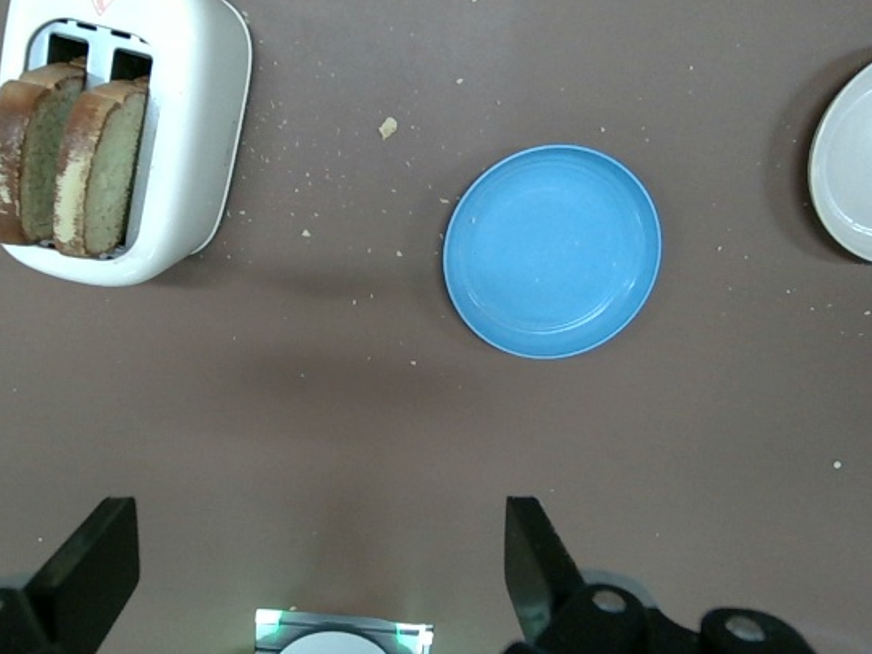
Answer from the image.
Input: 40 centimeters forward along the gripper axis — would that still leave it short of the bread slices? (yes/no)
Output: No.
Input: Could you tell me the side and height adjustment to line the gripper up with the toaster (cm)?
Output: That's 10.4 centimeters to the left and 15.0 centimeters up.
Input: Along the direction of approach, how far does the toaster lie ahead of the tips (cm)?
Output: Estimated 25.6 centimeters.
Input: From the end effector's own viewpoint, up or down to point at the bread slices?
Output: The gripper should go up.
